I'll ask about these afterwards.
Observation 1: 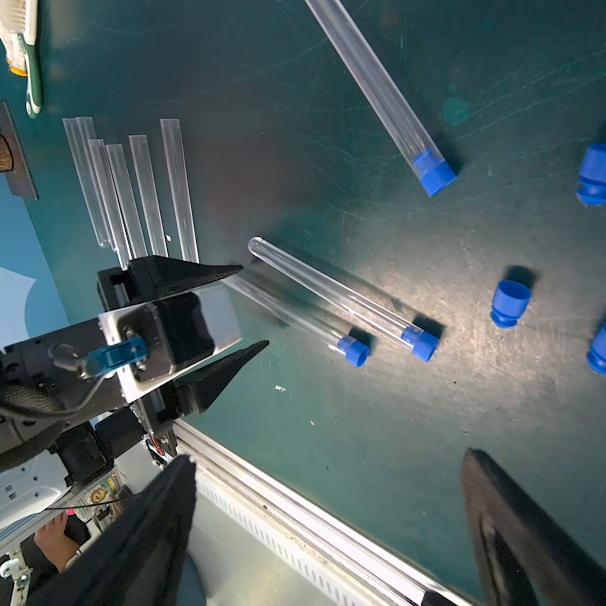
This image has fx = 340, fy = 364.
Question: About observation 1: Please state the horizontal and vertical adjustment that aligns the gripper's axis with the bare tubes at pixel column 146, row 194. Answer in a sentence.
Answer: Go 19.0 centimeters left and 0.5 centimeters up.

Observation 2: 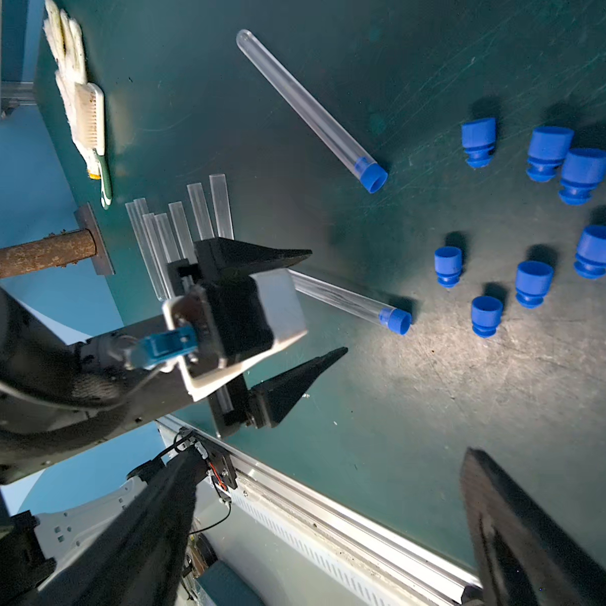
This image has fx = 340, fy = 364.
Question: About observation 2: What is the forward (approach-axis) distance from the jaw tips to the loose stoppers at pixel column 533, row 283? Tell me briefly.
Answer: Roughly 8.8 centimeters ahead of the tips.

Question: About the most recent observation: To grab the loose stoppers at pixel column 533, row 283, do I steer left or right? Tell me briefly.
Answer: Should be right.

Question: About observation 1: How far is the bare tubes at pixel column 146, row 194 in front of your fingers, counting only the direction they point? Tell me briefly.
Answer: 29.7 centimeters along the approach axis.

